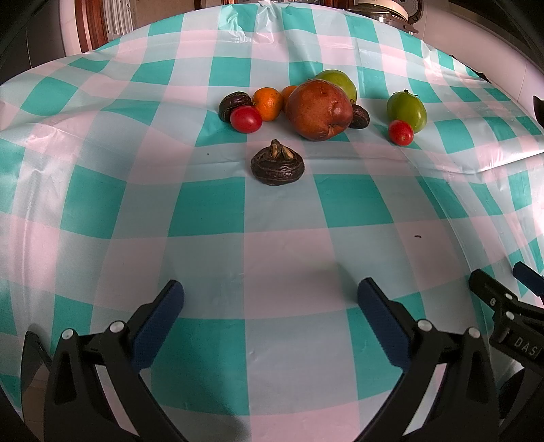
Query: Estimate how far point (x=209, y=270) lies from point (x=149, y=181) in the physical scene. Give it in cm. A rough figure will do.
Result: 11
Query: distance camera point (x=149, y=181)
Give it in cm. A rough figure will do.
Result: 17
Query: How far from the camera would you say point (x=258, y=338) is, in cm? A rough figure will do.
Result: 10
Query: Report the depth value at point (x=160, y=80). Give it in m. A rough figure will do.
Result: 0.21
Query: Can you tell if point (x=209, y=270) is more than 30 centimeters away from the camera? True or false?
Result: False.
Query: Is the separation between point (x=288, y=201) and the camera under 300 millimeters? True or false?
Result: True.
